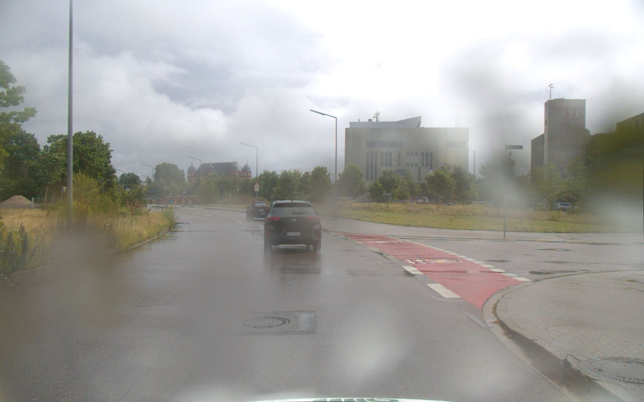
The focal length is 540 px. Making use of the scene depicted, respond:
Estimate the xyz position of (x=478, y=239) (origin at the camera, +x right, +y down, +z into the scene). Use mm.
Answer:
(6311, 1637, 22577)

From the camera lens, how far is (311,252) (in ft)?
52.6

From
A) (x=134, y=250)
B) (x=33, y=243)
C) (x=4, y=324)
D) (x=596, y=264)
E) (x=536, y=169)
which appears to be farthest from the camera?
(x=536, y=169)

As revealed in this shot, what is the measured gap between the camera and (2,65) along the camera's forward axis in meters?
17.2

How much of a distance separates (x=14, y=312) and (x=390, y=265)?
7.87 m

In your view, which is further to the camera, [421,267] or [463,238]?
[463,238]

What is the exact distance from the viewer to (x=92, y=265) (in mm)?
14364

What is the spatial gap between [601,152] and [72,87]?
44.4 metres

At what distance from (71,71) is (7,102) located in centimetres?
282

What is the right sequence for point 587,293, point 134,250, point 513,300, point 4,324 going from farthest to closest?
point 134,250 → point 4,324 → point 587,293 → point 513,300

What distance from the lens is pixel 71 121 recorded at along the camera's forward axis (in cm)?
1612

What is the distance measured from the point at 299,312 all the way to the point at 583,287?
5.14m

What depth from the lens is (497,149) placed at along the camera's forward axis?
48.7 metres

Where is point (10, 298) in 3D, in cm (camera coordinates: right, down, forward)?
(-587, 179, 1002)

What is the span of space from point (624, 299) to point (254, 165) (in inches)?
2720

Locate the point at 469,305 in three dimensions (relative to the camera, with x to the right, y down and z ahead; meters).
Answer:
(2.08, 1.50, 7.94)

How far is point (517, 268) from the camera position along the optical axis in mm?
12561

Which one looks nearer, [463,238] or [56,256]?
[56,256]

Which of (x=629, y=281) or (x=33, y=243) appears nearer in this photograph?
(x=629, y=281)

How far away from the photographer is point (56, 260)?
40.4 feet

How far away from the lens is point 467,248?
1736 cm

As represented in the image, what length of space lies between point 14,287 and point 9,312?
0.46 meters

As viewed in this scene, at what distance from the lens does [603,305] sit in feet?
24.8
